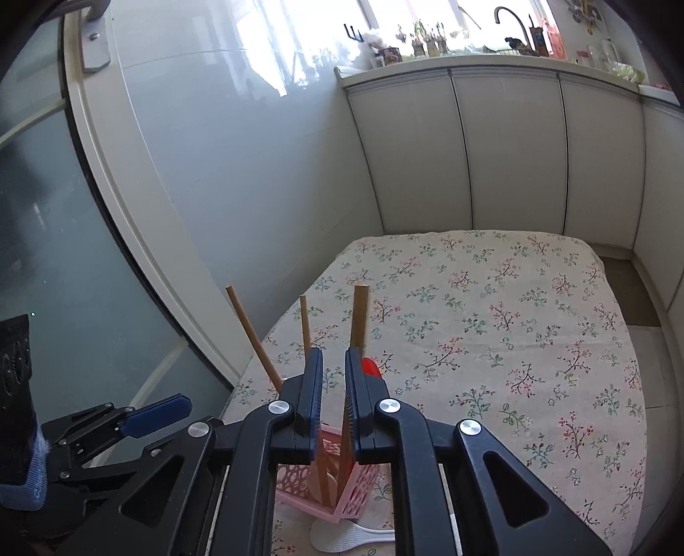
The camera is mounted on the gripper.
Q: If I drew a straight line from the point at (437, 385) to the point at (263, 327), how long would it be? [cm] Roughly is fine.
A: 43
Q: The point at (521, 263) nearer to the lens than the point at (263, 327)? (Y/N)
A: Y.
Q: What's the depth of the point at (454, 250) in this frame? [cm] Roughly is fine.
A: 49
